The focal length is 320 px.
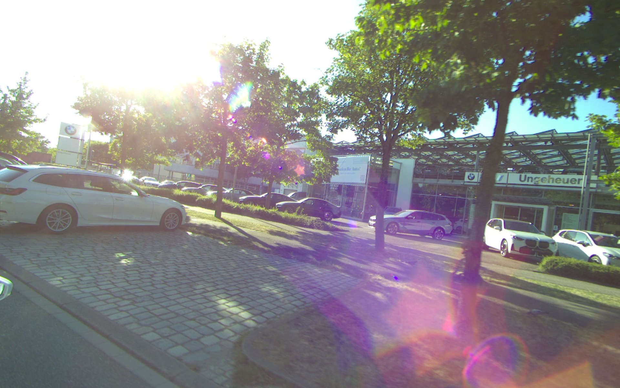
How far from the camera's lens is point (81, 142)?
114ft

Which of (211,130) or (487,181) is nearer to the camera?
(487,181)

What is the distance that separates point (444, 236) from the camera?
18.8 metres

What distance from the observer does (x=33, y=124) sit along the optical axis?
3217cm

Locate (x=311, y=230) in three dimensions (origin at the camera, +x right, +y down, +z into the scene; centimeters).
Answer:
(0, 122, 1459)

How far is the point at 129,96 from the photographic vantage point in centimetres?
1727

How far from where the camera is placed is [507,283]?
8116mm

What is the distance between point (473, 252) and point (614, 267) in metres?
10.1

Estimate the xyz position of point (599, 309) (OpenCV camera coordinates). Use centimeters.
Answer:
(594, 211, 658)

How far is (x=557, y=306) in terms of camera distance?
6.43 metres

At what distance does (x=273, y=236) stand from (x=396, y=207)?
1850cm

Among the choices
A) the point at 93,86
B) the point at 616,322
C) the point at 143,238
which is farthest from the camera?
the point at 93,86

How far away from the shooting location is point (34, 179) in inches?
242

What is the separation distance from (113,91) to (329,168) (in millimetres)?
12109

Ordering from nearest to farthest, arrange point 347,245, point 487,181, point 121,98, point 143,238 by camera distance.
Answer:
point 487,181 < point 143,238 < point 347,245 < point 121,98

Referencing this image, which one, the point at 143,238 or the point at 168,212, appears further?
the point at 168,212

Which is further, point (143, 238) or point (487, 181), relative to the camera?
point (143, 238)

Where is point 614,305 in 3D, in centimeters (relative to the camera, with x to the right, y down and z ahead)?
(687, 224, 722)

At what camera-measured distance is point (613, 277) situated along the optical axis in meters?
10.0

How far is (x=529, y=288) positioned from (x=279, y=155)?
12.8 m

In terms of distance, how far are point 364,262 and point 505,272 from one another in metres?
4.95

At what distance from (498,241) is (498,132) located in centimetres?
1274

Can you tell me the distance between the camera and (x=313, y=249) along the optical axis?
30.6 ft
